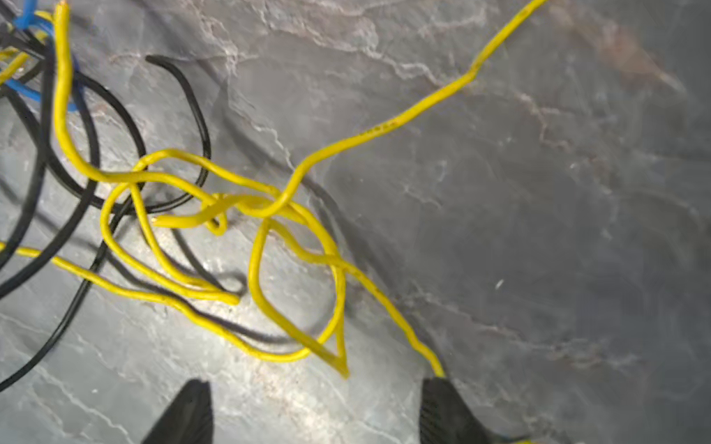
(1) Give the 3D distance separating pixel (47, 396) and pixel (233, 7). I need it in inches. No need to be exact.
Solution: 6 in
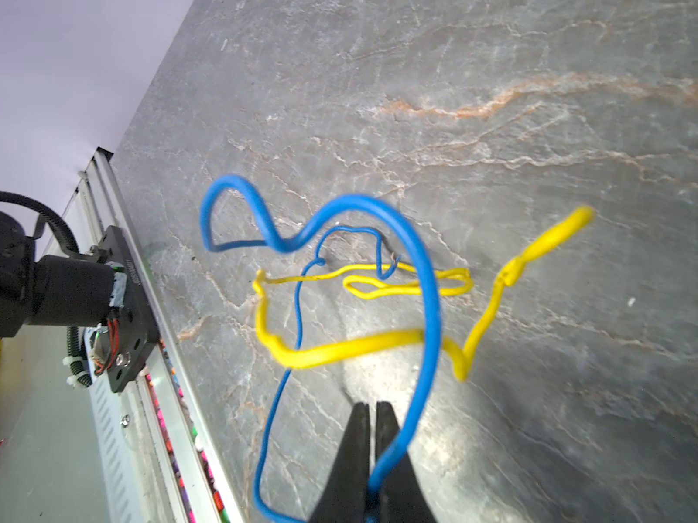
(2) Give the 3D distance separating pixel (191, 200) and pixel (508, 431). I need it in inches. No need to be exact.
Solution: 13 in
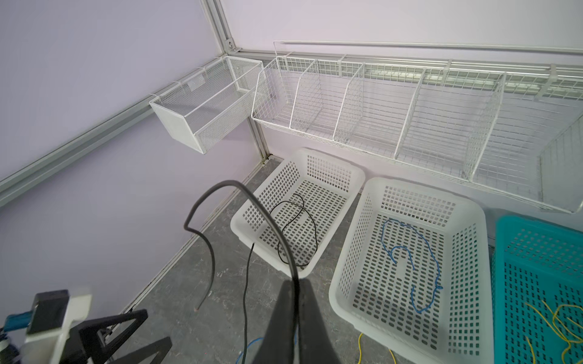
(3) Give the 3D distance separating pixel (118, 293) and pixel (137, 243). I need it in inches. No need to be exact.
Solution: 6 in
